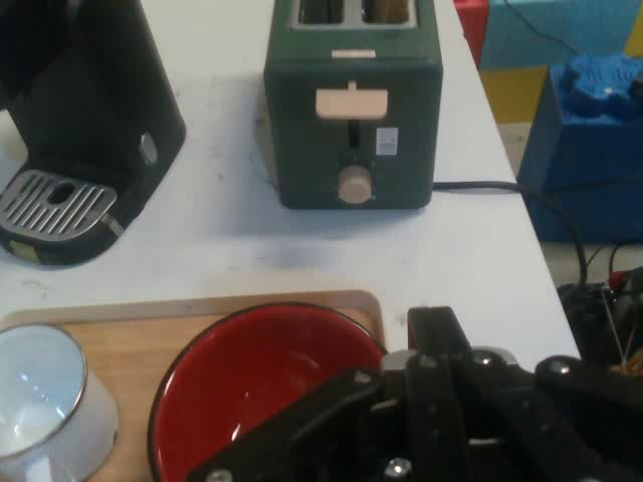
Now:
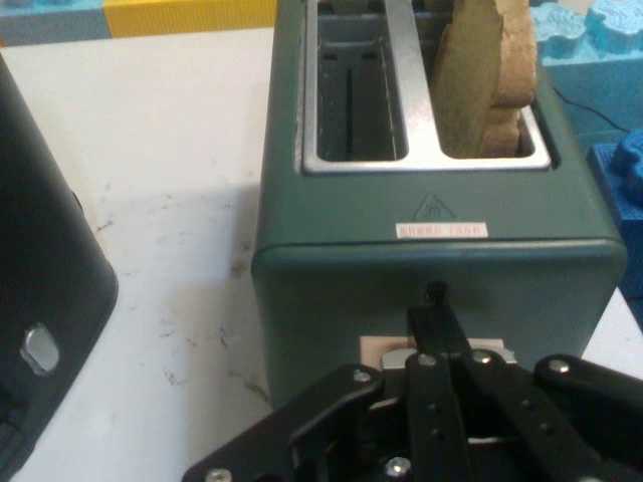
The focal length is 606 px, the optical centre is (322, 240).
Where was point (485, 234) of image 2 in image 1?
[374, 56]
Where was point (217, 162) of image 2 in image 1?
[247, 56]
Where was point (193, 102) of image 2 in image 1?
[231, 17]
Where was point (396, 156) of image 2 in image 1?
[337, 22]
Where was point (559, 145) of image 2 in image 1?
[423, 16]
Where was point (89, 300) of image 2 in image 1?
[171, 129]
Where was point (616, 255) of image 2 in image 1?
[437, 70]
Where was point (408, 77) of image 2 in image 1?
out of view
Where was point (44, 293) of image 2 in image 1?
[149, 115]
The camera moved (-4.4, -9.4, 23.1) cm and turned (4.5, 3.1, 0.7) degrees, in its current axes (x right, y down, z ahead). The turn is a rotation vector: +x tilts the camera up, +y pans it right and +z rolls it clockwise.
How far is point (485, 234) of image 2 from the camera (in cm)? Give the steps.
In image 1: (374, 56)
Lens distortion: small
Without the rotation = (374, 56) rotated by (-4.5, -3.1, -0.7) degrees = (338, 107)
Disparity in x = 338 − 485 = -147 px
Pixels from centre = 338 − 322 = 16 px
Depth = (focal length × move right − pixels from centre × move ahead) ÷ disparity = (606 × (-4.4) − 16 × 23.1) ÷ (-147) = (-2666.4 − 369.6) ÷ (-147) = -3036 ÷ (-147) = 20.7 cm
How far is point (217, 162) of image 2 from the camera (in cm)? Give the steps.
In image 1: (247, 56)
Lens distortion: small
Without the rotation = (247, 56) rotated by (-4.5, -3.1, -0.7) degrees = (213, 107)
Disparity in y = 107 − 162 = -55 px
Pixels from centre = 107 − 240 = -133 px
Depth = (focal length × move down − pixels from centre × move ahead) ÷ disparity = (606 × (-9.4) − (-133) × 23.1) ÷ (-55) = (-5696.4 − (-3072.3)) ÷ (-55) = -2624.1 ÷ (-55) = 47.7 cm
